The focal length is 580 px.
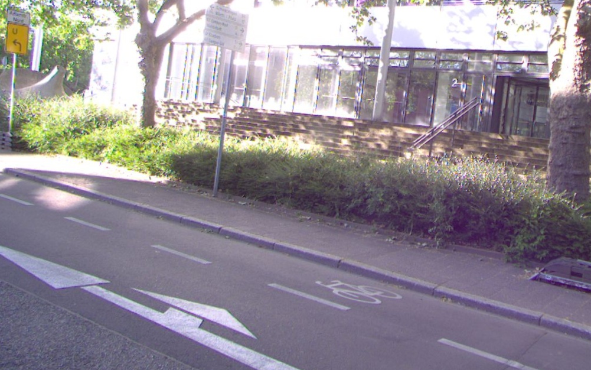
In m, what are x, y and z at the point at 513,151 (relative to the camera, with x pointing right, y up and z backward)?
(6.18, 0.90, -15.83)

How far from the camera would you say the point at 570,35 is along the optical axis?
26.3 ft

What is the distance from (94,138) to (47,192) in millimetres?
3826

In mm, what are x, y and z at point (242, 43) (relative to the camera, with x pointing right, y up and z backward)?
(-1008, 2656, -11510)

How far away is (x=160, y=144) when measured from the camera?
542 inches

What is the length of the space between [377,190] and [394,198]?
0.31 m

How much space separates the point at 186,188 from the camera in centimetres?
1254

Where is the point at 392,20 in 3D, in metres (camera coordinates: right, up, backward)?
(3.39, 5.51, -19.87)

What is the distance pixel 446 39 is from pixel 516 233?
52.9ft

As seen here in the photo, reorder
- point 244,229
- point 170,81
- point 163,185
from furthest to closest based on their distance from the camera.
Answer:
point 170,81, point 163,185, point 244,229

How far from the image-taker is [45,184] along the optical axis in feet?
39.6

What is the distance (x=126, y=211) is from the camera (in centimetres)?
1014

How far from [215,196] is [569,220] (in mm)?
6714

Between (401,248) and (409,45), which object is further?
(409,45)

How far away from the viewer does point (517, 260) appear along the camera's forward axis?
25.9ft

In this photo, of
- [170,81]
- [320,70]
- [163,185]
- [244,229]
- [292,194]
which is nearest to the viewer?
[244,229]

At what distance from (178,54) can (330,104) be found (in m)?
10.2

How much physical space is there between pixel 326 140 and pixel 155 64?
6.46 m

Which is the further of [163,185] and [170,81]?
[170,81]

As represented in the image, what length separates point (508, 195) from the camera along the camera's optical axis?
8458mm

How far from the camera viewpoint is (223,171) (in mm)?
12242

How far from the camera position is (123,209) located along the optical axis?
1029 centimetres

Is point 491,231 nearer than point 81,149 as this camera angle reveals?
Yes
